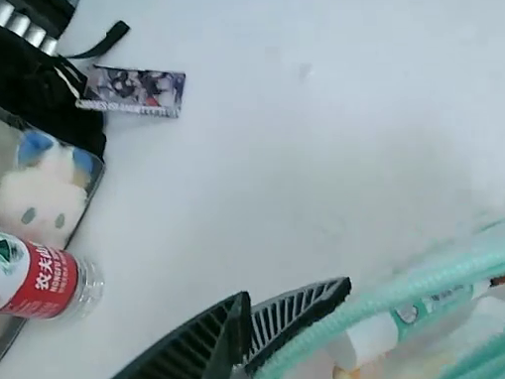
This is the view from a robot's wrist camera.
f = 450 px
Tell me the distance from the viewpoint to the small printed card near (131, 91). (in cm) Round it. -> 44 centimeters
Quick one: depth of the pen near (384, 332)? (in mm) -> 169 millimeters
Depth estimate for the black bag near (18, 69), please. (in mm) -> 384 millimeters
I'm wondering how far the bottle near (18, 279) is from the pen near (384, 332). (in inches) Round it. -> 11 inches
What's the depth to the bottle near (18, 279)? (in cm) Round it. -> 33 centimeters
